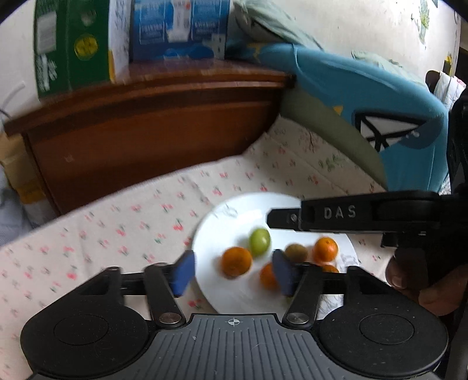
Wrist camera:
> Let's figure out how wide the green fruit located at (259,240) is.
About 2.6 cm, judging by the image.
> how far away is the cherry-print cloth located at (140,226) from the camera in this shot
Looks like 26.6 cm.
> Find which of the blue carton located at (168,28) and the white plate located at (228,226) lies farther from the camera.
The blue carton.
